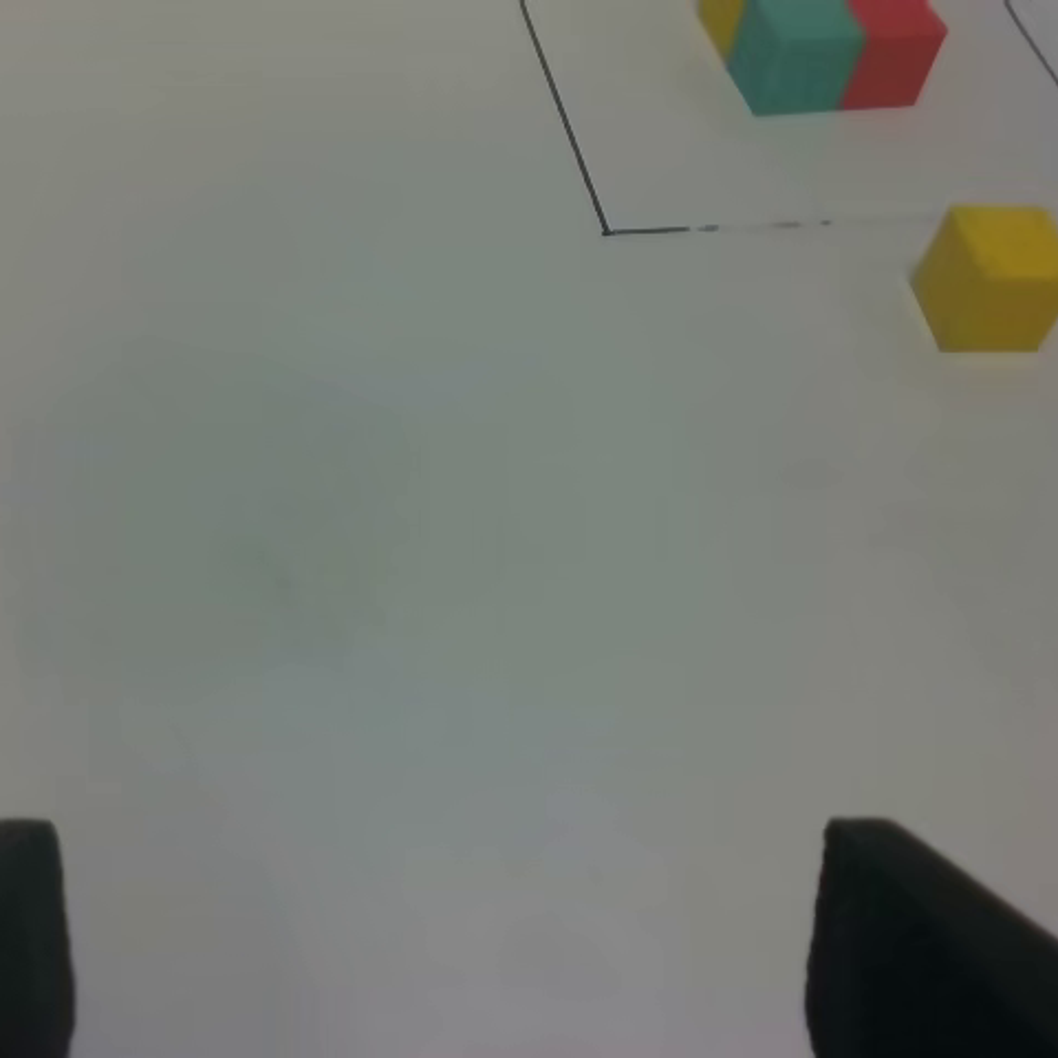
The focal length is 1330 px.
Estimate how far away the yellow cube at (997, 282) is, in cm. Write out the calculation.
Actual size ≈ 5.2 cm
Opposite edges: (997, 206), (997, 349)
Size in the image = 349 − 206 = 143 px
Depth = focal length × actual size ÷ size in the image = 1330 × 5.2 ÷ 143 = 48.4 cm
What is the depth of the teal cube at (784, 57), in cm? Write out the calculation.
Actual size ≈ 5.5 cm
Opposite edges: (730, 57), (858, 57)
Size in the image = 858 − 730 = 128 px
Depth = focal length × actual size ÷ size in the image = 1330 × 5.5 ÷ 128 = 57.1 cm
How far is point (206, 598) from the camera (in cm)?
40.9
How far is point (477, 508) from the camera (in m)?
0.44
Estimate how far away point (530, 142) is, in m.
0.56
